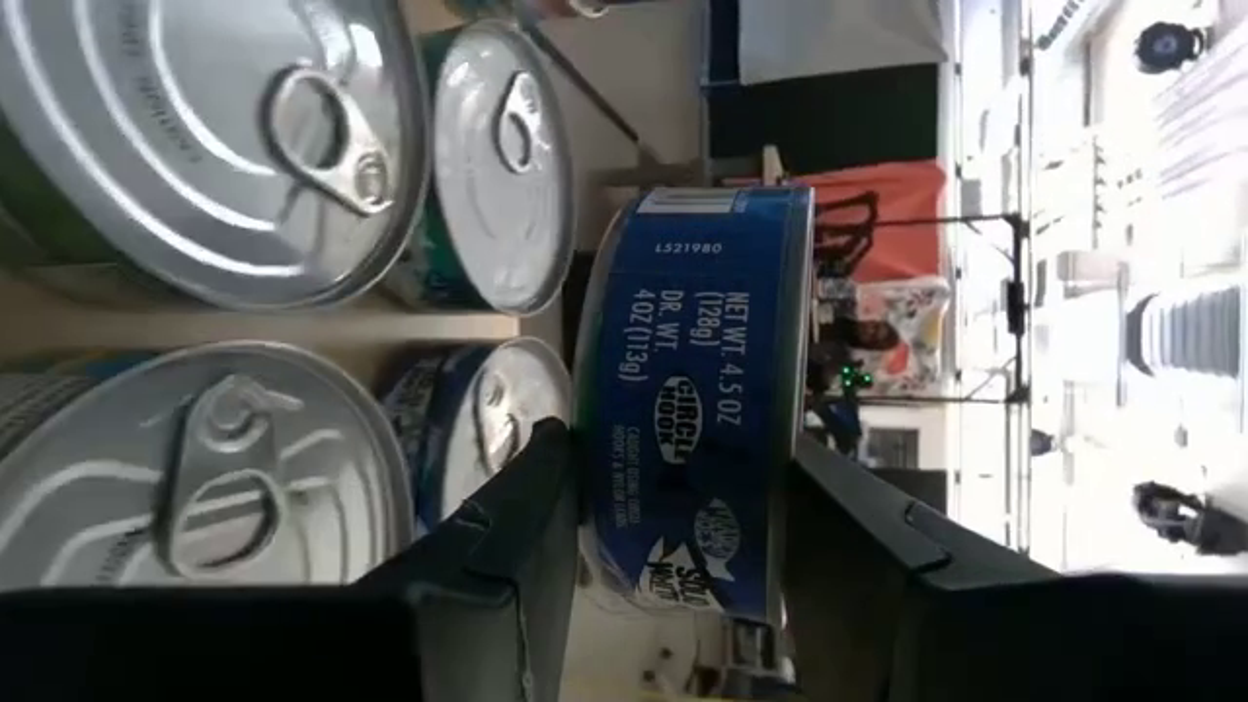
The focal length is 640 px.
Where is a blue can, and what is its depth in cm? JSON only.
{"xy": [691, 344], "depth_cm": 9.5}
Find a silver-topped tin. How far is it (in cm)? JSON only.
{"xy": [201, 461], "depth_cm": 9.8}
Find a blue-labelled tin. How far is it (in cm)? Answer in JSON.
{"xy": [470, 396], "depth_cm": 16.7}
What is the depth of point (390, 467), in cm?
14.0
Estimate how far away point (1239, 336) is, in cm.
283.6
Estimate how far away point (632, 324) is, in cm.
9.8
